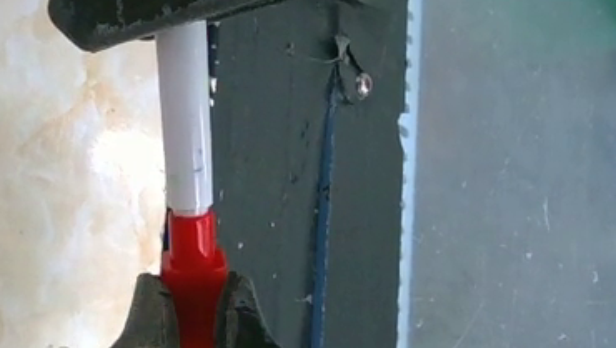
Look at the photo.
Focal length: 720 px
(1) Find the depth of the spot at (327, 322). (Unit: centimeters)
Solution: 26.4
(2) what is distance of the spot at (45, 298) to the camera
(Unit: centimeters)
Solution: 17.4
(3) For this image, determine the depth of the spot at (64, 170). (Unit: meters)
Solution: 0.181
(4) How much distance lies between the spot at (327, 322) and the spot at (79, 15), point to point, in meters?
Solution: 0.165
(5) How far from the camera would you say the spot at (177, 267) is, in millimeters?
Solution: 139
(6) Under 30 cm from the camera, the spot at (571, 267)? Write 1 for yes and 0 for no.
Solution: 0
